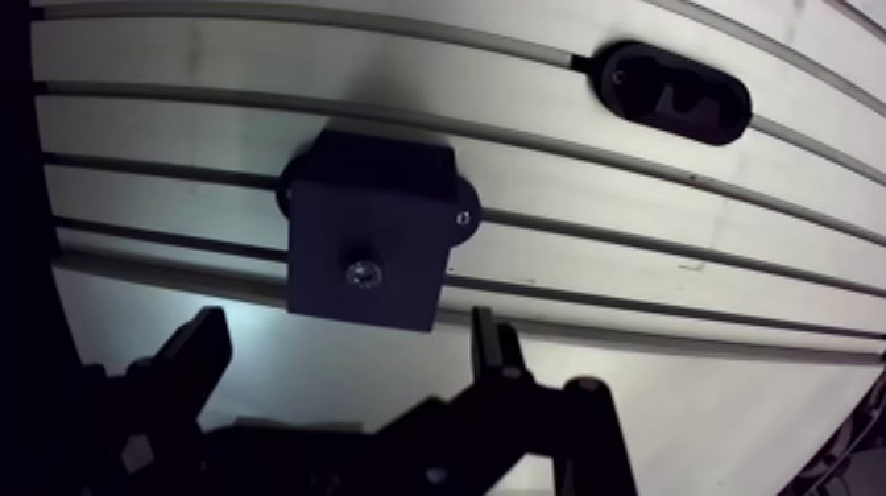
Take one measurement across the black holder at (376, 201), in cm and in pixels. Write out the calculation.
Real size ≈ 9.6 cm
Edges: (362, 322), (387, 139)
Apparent size = sqrt((387 - 362)^2 + (322 - 139)^2) = 185 px
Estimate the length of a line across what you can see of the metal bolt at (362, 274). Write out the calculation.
Real size ≈ 1.6 cm
Edges: (346, 274), (381, 274)
Apparent size = 381 - 346 = 35 px
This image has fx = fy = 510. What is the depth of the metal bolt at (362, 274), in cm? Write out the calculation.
Distance from the camera = focal length * real size / apparent size = 510 * 1.6 / 35 = 23.3 cm
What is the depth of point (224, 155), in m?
0.273
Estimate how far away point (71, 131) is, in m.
0.256
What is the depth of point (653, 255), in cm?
31.6
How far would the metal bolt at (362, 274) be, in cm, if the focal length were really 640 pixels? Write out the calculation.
Distance from the camera = focal length * real size / apparent size = 640 * 1.6 / 35 = 29.3 cm
